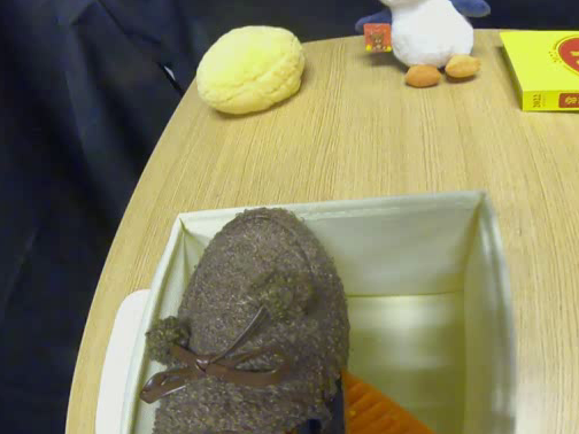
Could you check which is nearer to the camera, the spot at column 416, row 241 or the spot at column 112, row 314?
Answer:
spot at column 416, row 241
Range to the spot at column 542, row 90 in inches? Leave out the unit.
Answer:
14
Tell me the depth offset from the spot at column 393, row 160 to the spot at column 327, row 8. Give it in inches. Leave out the unit.
Answer:
9
